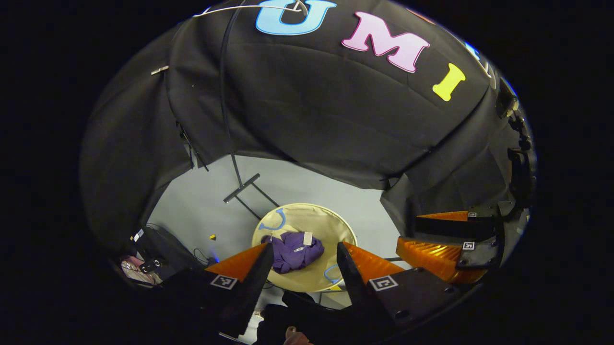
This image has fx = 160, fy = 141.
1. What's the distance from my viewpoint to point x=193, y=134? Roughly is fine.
74 cm
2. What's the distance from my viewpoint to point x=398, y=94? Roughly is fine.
40 cm
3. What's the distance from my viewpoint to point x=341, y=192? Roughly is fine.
90 cm
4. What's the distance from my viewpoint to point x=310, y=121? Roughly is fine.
63 cm
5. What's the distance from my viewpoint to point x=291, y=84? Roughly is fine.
49 cm
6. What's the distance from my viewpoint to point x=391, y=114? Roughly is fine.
48 cm
